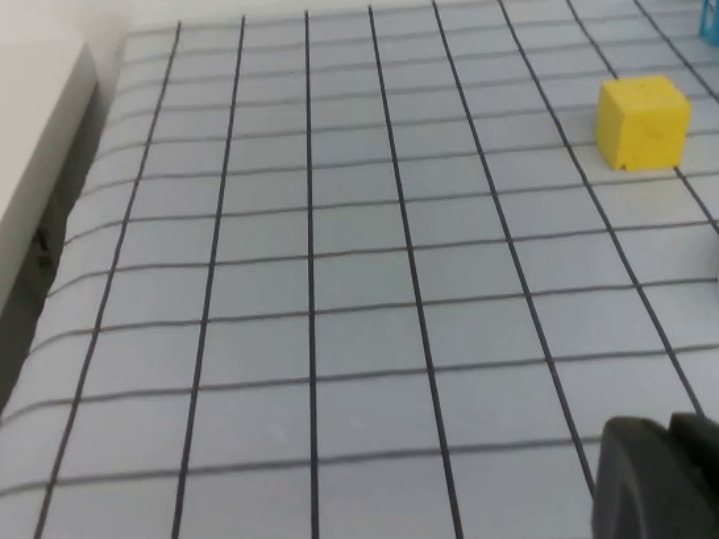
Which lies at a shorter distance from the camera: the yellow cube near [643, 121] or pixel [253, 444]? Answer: Pixel [253, 444]
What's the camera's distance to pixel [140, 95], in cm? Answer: About 59.0 centimeters
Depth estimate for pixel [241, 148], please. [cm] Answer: About 51.9 centimeters
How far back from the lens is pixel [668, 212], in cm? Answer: About 43.4 centimeters
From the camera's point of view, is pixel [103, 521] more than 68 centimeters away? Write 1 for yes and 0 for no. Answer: 0
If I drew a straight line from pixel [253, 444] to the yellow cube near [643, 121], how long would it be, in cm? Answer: About 27.7 centimeters
